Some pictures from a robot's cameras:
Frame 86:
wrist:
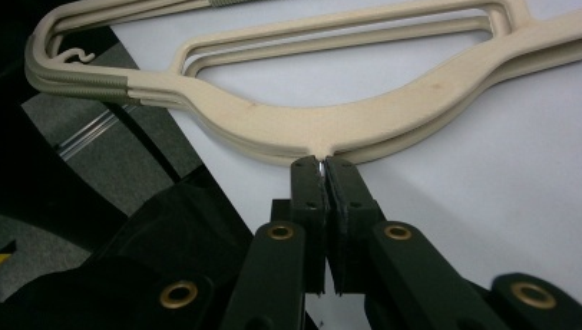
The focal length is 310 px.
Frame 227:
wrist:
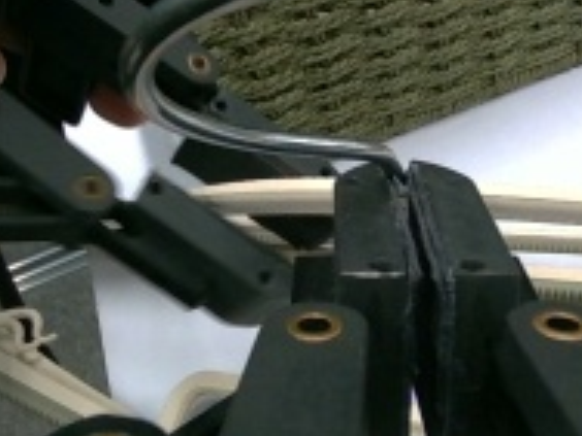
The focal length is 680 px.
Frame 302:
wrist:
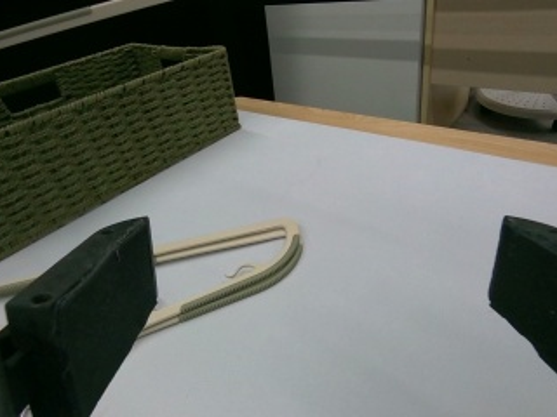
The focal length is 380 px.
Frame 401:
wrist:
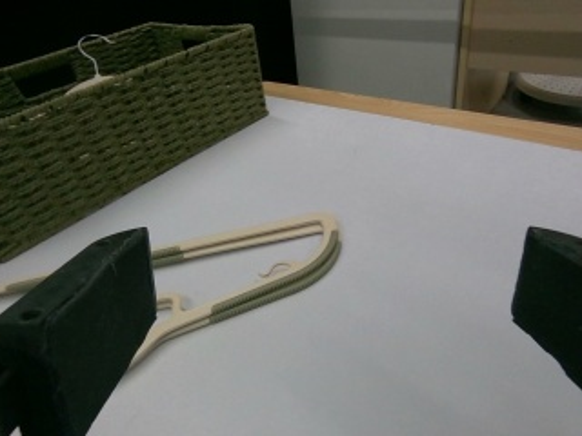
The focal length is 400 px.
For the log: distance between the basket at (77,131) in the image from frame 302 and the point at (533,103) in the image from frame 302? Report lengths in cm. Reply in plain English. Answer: It comes to 184.2 centimetres.
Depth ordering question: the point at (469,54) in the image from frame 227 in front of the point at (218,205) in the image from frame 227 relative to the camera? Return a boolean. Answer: False
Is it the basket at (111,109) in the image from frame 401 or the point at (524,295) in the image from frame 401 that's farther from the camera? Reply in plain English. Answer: My answer is the basket at (111,109) in the image from frame 401.
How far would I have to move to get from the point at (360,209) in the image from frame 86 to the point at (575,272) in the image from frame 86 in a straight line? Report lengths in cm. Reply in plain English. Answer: ~7.1 centimetres
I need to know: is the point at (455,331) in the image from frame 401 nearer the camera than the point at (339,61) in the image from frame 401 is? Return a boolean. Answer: True
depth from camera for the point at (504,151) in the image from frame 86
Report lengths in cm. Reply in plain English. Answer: The point at (504,151) in the image from frame 86 sits about 10.8 centimetres away.
